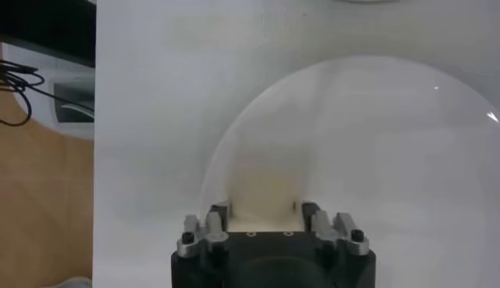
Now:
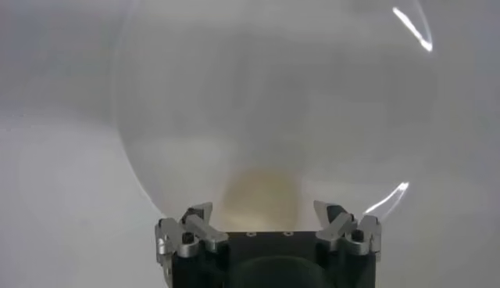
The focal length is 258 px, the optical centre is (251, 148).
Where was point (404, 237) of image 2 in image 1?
out of view
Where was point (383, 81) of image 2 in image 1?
[468, 202]
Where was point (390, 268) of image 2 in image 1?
out of view
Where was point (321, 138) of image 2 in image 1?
[403, 266]
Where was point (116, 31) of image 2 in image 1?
[196, 176]
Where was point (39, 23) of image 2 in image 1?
[134, 176]
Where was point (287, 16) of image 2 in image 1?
[355, 148]
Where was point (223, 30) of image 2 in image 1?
[293, 168]
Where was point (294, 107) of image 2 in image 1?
[371, 235]
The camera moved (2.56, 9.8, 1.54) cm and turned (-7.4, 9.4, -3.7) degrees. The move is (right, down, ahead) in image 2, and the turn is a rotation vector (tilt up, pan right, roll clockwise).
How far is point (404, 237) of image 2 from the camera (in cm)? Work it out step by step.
Same point in image 1: out of view, so can't triangulate
Depth by eye ≈ 29.8 cm
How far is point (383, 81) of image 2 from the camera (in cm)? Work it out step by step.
Same point in image 1: (468, 202)
Lens distortion: small
Without the rotation = (468, 202) rotated by (7.4, -9.4, 3.7) degrees = (398, 175)
Shift in y = 175 − 81 = 94 px
Pixels from centre = 175 − 148 = 27 px
Depth = (focal length × move down − pixels from centre × move ahead) ÷ shift = (258 × 9.8 − 27 × 1.54) ÷ 94 = (2528.4 − 41.58) ÷ 94 = 2486.82 ÷ 94 = 26.5 cm
